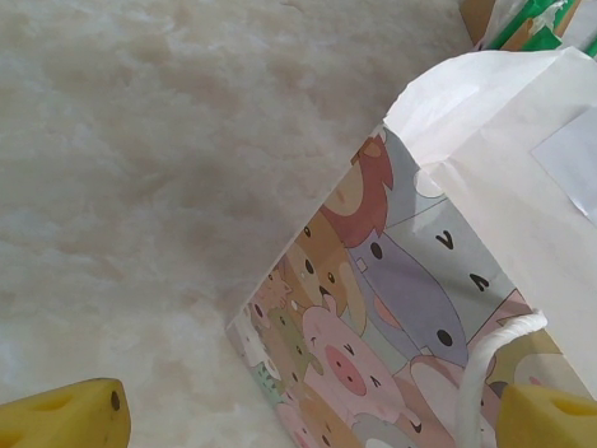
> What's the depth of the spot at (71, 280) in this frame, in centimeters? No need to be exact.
36
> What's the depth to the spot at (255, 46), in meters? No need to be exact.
0.51
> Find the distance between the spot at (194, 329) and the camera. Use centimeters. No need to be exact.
37
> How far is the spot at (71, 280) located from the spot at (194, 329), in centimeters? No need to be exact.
9
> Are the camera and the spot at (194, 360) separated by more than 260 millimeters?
Yes
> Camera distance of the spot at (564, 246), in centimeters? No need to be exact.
25
